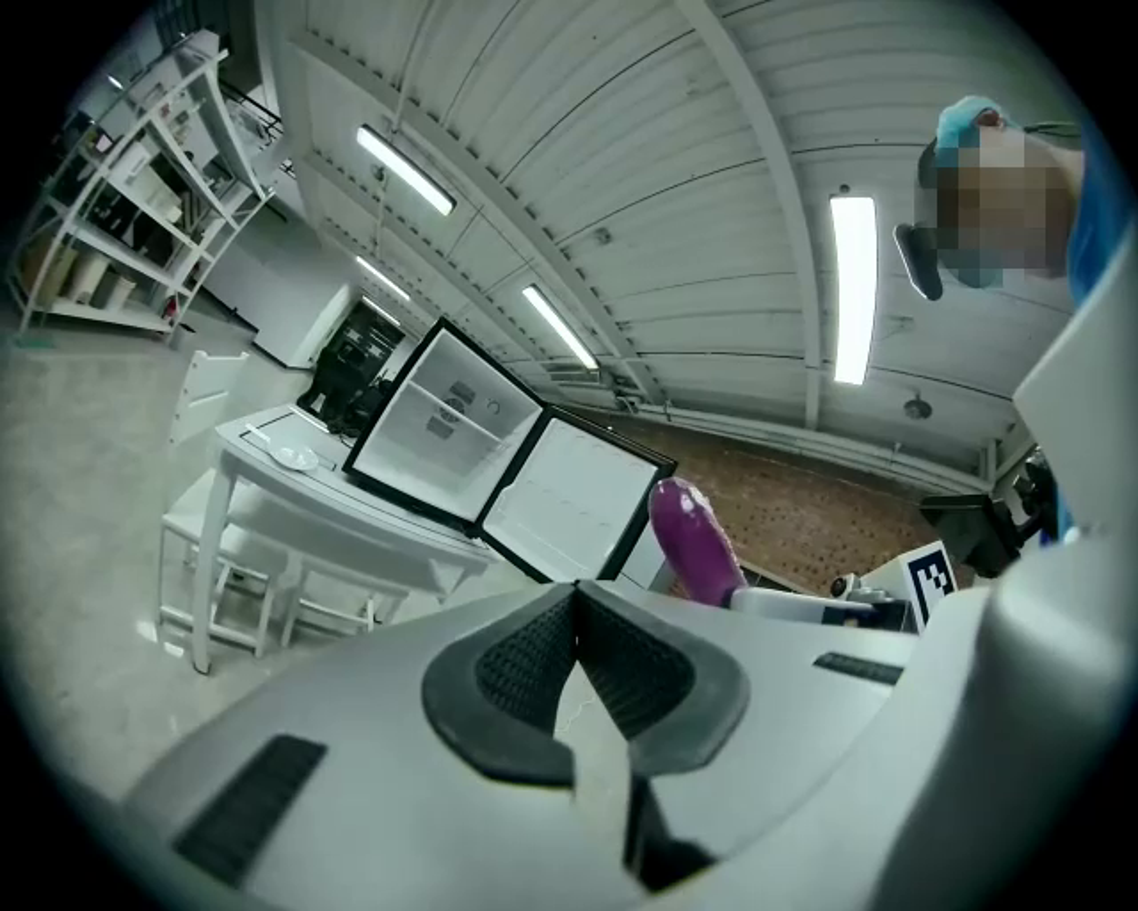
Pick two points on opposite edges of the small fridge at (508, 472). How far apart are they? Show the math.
True size ≈ 46.2 cm
Opposite edges: (470, 534), (550, 405)
Size in pixels = √((550 − 470)² + (534 − 405)²) = 152 px
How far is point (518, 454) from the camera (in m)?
0.79
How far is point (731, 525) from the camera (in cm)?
242.9
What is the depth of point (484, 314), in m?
3.71
